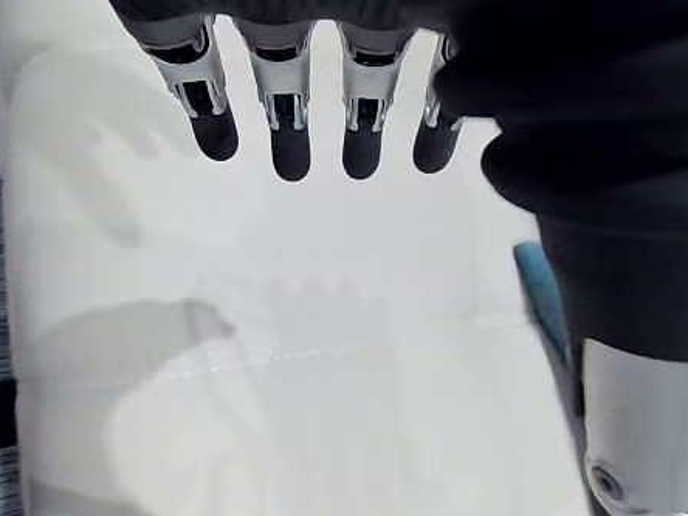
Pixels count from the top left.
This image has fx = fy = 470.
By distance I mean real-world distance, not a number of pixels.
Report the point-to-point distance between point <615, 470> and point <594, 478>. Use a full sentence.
The 3D distance between point <615, 470> and point <594, 478> comes to 9mm.

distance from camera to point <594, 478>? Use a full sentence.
The estimated depth of point <594, 478> from the camera is 82mm.

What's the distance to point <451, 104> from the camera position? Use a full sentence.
In camera coordinates, point <451, 104> has a depth of 67mm.

